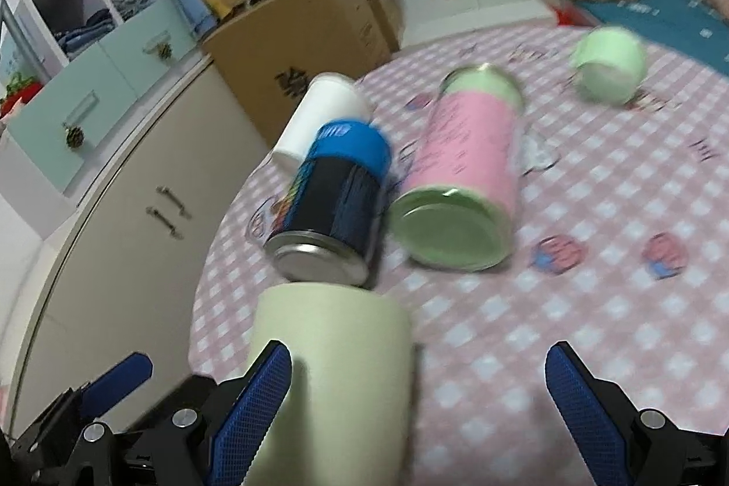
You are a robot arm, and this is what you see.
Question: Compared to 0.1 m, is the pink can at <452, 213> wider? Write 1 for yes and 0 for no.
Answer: 0

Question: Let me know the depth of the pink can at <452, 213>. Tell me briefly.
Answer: In this image, the depth of the pink can at <452, 213> is roughly 6.9 in.

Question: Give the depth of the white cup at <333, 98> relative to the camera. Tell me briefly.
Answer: Measured from the camera, the white cup at <333, 98> is 11.6 in away.

